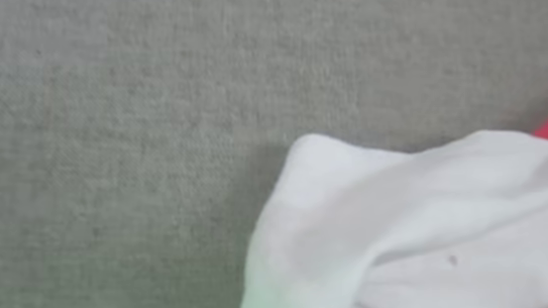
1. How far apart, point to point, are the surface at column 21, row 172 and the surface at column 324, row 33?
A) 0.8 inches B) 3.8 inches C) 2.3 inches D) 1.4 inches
B) 3.8 inches
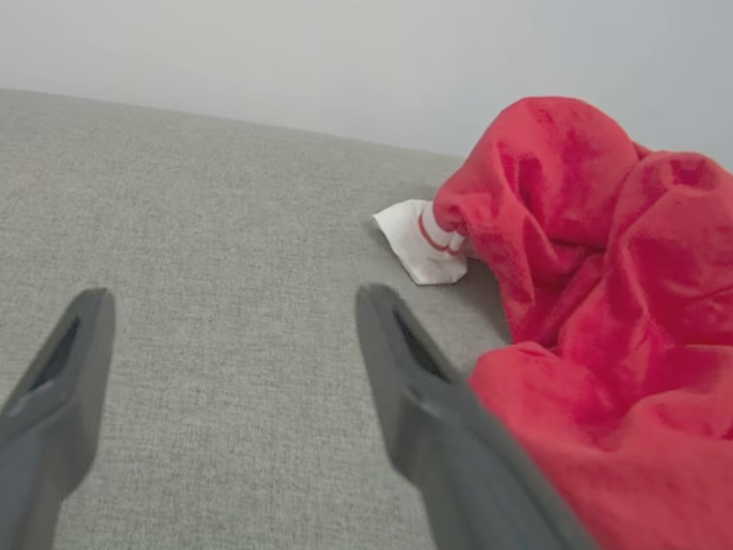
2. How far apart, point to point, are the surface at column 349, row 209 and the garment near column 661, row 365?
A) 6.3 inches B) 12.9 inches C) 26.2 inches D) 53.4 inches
A) 6.3 inches
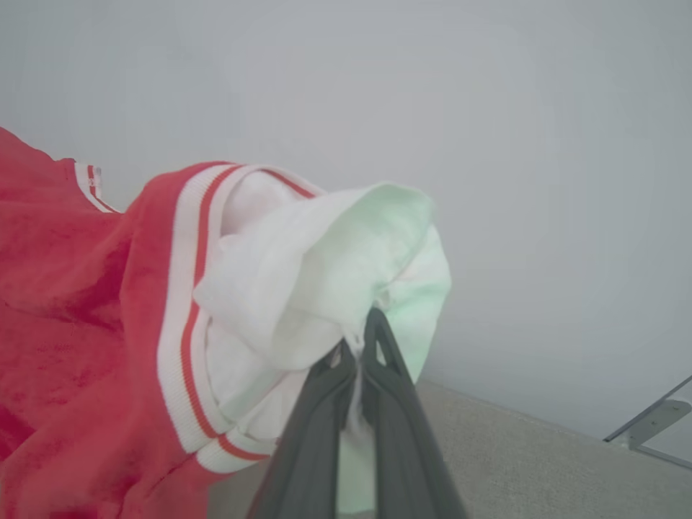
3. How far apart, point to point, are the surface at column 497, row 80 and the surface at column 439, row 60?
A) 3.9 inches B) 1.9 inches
B) 1.9 inches
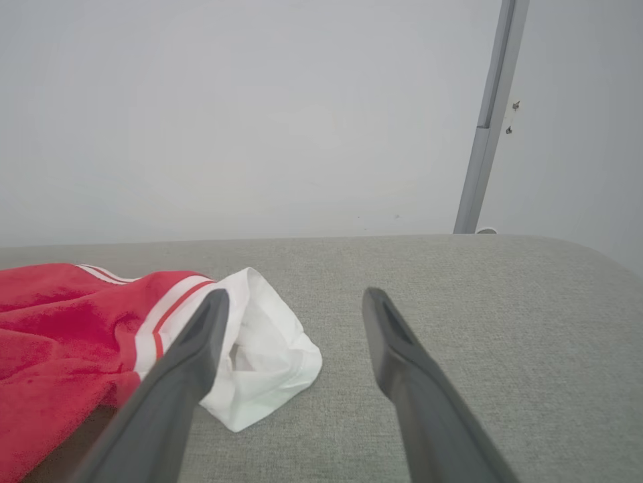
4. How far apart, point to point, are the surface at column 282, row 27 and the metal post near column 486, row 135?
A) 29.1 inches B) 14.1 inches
B) 14.1 inches
